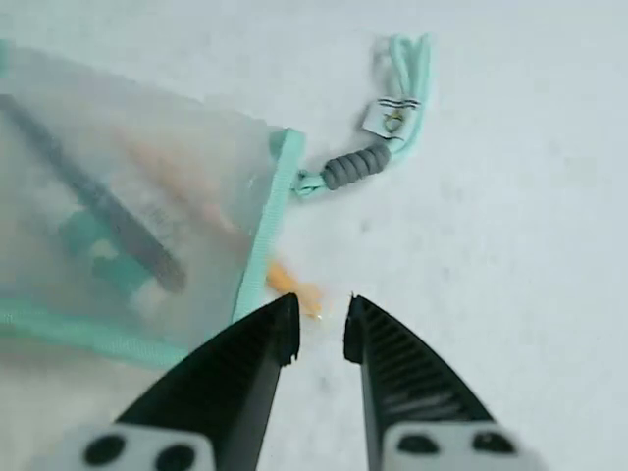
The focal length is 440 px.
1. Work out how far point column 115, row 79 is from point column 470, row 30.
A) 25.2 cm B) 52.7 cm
A)
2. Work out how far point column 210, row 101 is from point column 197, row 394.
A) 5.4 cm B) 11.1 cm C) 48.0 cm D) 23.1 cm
D)
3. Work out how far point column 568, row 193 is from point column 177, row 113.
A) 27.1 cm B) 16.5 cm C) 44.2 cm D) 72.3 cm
A)
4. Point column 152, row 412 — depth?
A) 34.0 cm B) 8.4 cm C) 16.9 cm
B)
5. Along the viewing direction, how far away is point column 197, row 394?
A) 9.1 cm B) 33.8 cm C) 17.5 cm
A)
